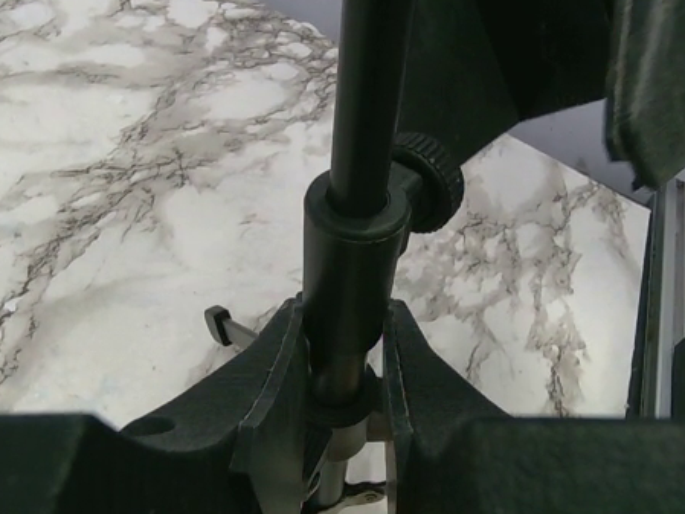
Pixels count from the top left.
<question>Measure the straight-line distance from point <14, 70> to point <31, 321>. Answer in cm.</question>
<answer>about 20 centimeters</answer>
<question>Depth reading at point <106, 101> in cm?</question>
<answer>about 41 centimeters</answer>
<question>Which sits further from the lens, point <31, 321> or point <604, 208>?</question>
<answer>point <604, 208></answer>
<question>what's the real distance point <106, 101> to point <388, 60>
Answer in cm.</question>
<answer>about 37 centimeters</answer>
<question>How far is point <388, 60> from where the picture was taken in cm?</question>
<answer>about 8 centimeters</answer>
<question>Estimate the distance from the camera to point <635, 224>. Answer in cm.</question>
<answer>about 49 centimeters</answer>
